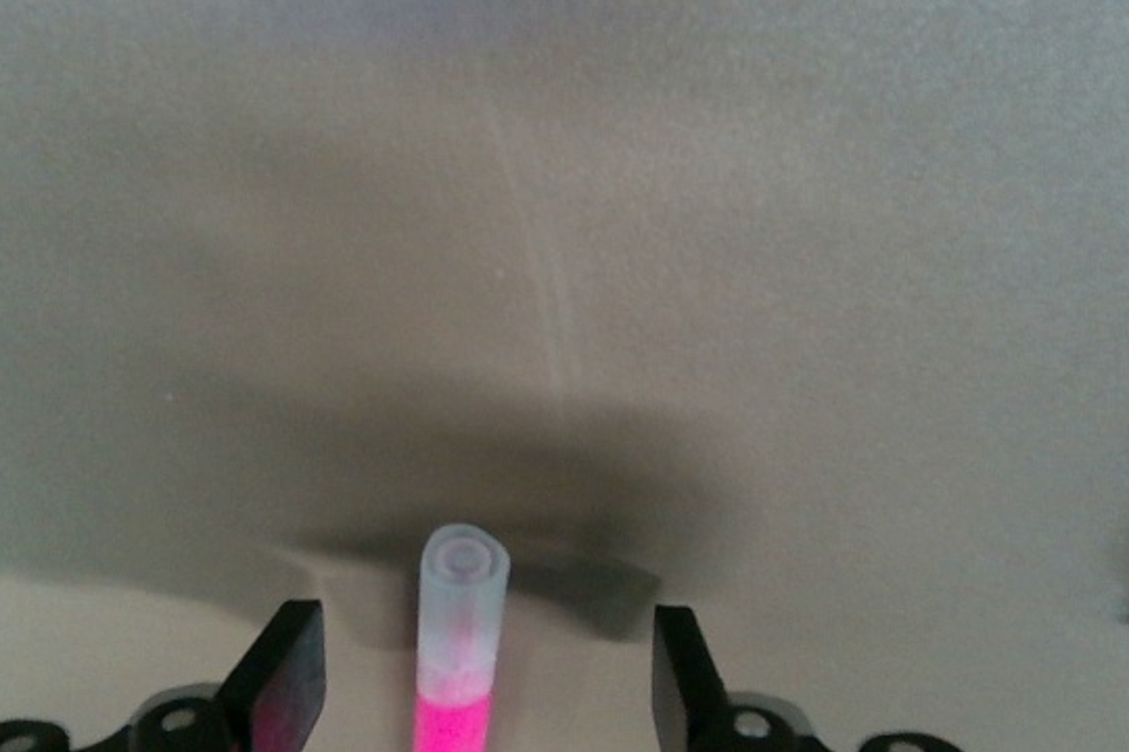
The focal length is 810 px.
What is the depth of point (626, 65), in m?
0.100
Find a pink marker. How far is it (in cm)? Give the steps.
Pixel: (463, 567)
Opposite edges: (417, 691), (490, 694)
Size in the image = sqrt((490 - 417)^2 + (694 - 691)^2) = 73 px
True size ≈ 1.4 cm
Depth = focal length * true size / size in the image = 810 * 1.4 / 73 = 15.5 cm
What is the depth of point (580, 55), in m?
0.099
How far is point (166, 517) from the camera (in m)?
0.148
